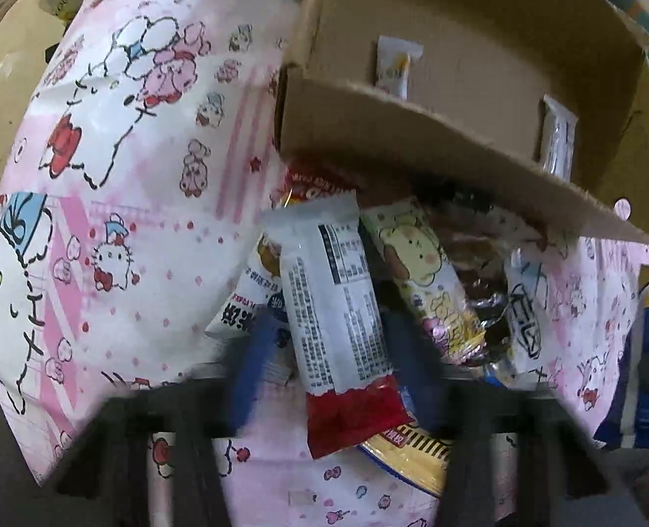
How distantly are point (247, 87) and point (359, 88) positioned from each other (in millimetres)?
116

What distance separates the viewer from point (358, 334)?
0.113m

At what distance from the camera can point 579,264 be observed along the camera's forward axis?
0.202 meters

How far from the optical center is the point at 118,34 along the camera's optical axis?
0.133 metres

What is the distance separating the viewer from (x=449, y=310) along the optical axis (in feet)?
0.401

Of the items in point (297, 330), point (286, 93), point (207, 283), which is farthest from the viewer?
point (207, 283)

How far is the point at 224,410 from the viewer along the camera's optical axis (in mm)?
66

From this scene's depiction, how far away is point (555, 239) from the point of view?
19.8 cm

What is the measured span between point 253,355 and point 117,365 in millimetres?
91

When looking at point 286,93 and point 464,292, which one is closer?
point 286,93

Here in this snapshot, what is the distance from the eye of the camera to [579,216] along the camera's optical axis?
0.400ft

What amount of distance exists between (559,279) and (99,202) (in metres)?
0.318

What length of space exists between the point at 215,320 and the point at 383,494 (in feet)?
0.440

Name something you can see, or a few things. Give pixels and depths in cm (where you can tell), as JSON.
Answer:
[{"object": "yellow cartoon-bear bar", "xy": [427, 275], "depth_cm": 12.5}, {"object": "yellow bag", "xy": [408, 452], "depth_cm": 12.1}, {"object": "box", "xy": [403, 138], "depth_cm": 9.2}, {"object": "white packet", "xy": [246, 315]}, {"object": "pink Hello Kitty cloth", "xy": [122, 196], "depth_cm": 12.6}]

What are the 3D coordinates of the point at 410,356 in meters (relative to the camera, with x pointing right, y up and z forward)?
(0.027, -0.030, 0.090)

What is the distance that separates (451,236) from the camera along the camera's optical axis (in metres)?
0.144

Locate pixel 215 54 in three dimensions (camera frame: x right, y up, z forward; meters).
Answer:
(-0.071, 0.130, 0.150)
